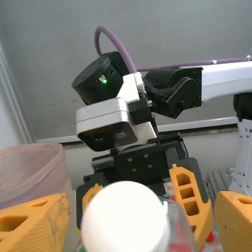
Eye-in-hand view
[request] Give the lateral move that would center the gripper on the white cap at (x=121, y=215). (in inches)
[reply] left: 0.3 inches
